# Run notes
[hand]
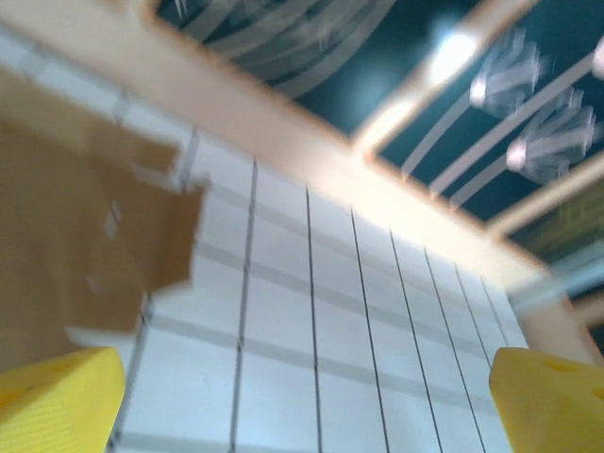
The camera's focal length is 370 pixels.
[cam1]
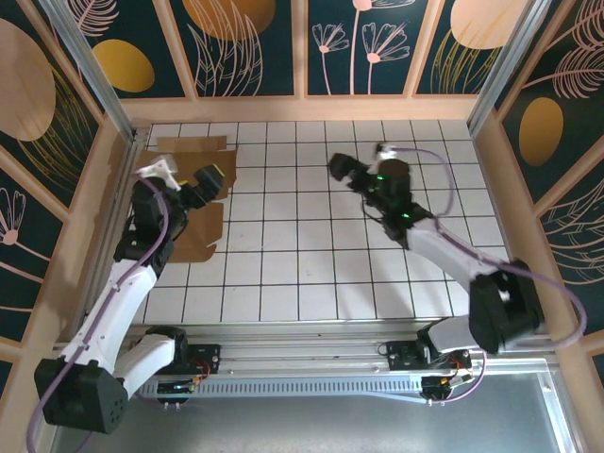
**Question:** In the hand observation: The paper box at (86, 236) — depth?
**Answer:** 0.355 m.

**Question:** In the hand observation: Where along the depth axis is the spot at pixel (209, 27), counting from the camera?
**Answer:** 0.440 m or so.

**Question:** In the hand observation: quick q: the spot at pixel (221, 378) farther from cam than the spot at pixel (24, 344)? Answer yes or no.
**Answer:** Yes.

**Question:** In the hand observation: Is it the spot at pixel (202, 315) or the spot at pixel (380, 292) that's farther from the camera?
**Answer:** the spot at pixel (380, 292)

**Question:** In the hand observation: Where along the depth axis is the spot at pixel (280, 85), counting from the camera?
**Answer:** Around 0.495 m.

